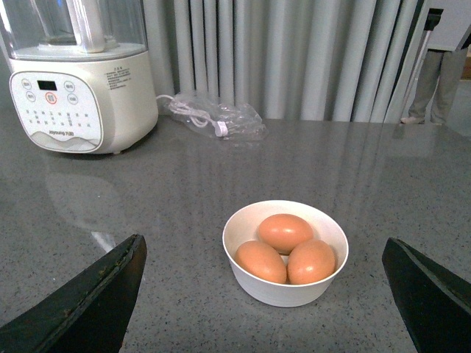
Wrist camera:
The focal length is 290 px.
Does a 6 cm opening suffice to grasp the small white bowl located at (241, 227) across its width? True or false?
False.

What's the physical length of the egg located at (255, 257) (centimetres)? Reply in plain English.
Roughly 5.0 cm.

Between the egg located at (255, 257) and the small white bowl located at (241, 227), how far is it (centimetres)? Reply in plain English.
That's roughly 5.1 cm.

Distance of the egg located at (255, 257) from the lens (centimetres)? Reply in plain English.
It's about 26.5 cm away.

